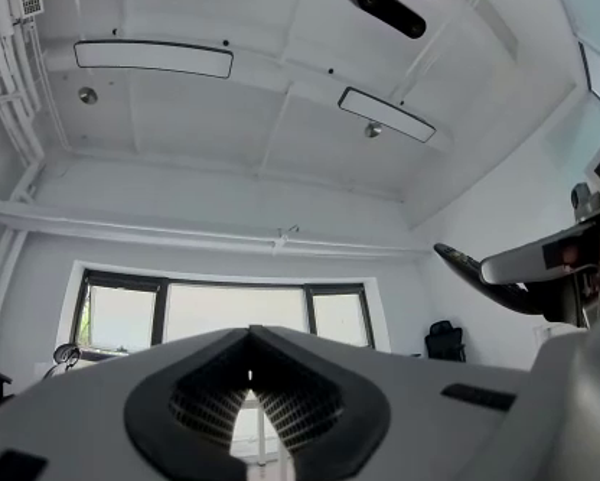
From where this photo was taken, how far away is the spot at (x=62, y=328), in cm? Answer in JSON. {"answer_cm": 115.2}
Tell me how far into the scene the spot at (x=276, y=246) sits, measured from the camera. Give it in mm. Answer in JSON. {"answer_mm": 2058}
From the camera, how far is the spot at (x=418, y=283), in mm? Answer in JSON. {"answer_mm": 3271}
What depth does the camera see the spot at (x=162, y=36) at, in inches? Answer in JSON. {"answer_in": 45.3}
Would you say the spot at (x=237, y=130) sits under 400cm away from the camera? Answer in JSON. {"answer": true}
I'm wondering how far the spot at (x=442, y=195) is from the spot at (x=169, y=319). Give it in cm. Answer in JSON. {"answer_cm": 399.1}
